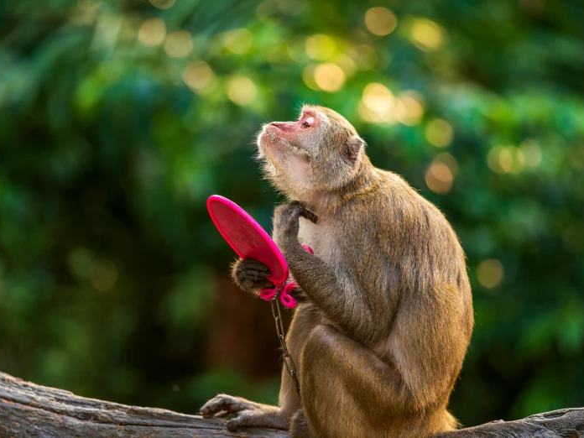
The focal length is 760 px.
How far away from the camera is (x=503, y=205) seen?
804 cm

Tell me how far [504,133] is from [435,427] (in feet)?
12.3

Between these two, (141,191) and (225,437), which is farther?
(141,191)

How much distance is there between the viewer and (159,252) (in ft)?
35.9

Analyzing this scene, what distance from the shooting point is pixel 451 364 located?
471 cm

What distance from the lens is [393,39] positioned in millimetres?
9561

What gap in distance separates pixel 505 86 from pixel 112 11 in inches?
200

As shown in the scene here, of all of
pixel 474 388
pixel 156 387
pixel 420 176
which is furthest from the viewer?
pixel 156 387

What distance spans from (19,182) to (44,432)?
522 centimetres

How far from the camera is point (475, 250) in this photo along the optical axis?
27.0ft

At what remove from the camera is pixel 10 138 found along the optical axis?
9.11m

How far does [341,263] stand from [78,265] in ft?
24.3

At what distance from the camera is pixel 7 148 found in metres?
9.18

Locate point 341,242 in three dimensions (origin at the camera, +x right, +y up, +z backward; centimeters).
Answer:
(31, -14, -474)

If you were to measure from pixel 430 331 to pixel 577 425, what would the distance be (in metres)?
1.19

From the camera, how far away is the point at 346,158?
4.93 m

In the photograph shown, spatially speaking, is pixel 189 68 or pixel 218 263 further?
pixel 218 263

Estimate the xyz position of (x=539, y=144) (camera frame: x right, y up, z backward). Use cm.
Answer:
(265, 79, -815)

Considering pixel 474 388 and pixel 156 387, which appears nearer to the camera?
pixel 474 388

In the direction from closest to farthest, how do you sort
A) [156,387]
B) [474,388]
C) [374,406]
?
[374,406] → [474,388] → [156,387]

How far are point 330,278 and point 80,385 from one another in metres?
8.56

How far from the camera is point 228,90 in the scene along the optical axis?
7.42 meters

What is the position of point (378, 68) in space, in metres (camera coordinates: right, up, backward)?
(1.01, 1.74, -8.85)
